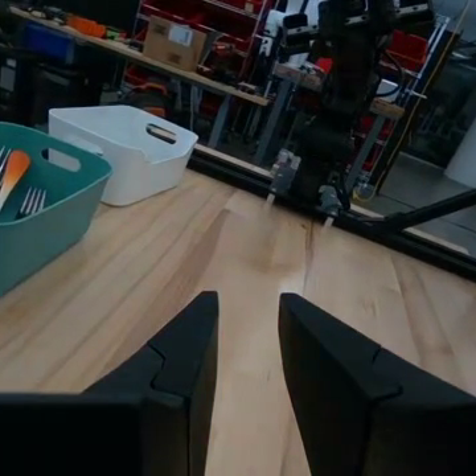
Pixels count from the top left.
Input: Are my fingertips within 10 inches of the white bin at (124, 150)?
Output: No
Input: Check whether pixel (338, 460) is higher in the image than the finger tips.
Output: No
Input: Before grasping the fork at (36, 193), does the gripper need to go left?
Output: Yes
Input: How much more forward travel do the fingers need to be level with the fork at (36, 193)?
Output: 14.2 inches
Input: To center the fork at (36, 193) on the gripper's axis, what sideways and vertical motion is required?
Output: Left by 8.3 inches, then down by 2.1 inches
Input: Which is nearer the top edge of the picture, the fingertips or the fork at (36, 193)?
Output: The fork at (36, 193)
